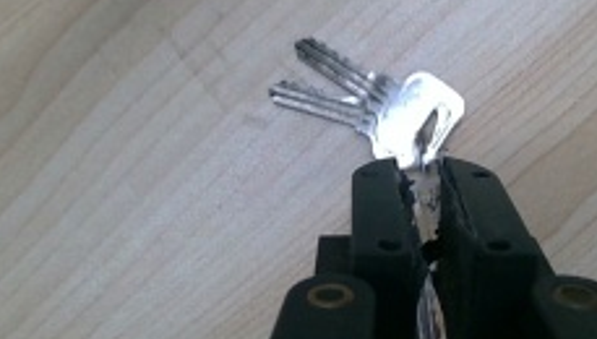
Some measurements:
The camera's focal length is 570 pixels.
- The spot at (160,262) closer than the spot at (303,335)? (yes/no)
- no
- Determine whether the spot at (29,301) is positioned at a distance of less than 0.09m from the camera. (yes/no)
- no
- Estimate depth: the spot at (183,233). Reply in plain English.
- Around 0.171m.
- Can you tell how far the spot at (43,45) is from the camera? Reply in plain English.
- The depth is 0.178m.
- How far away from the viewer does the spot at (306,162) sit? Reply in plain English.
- 0.166m from the camera.
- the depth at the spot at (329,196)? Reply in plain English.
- About 0.165m.
